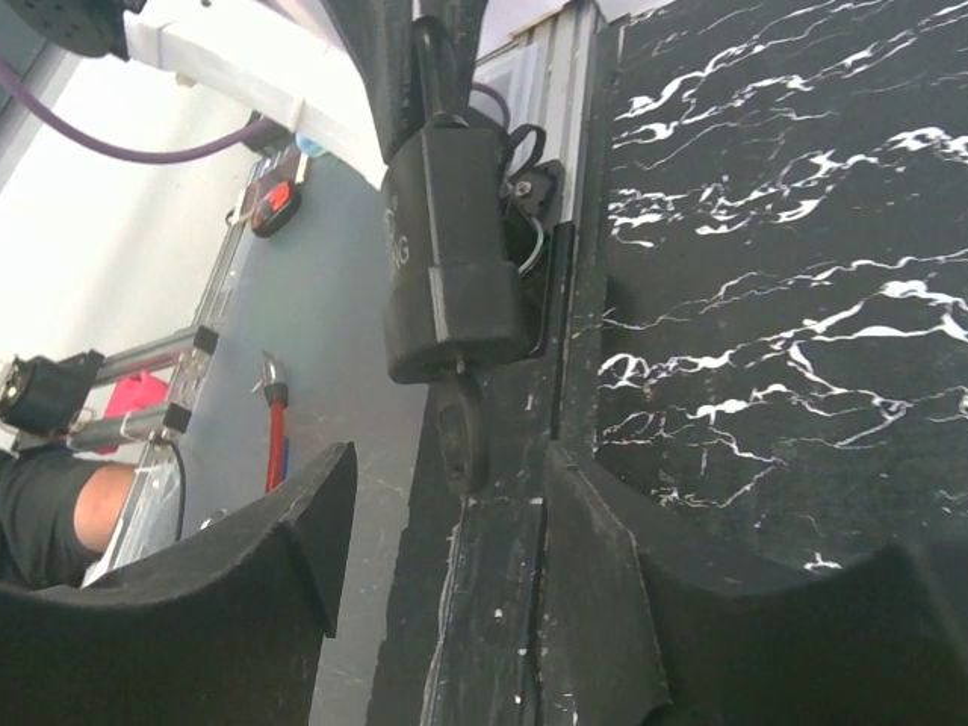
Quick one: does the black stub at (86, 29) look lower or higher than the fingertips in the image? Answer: higher
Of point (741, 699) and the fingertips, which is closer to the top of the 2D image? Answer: the fingertips
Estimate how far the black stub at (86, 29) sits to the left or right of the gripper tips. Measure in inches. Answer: left by 8.5in
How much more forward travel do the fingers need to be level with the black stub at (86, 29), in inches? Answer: 12.9in
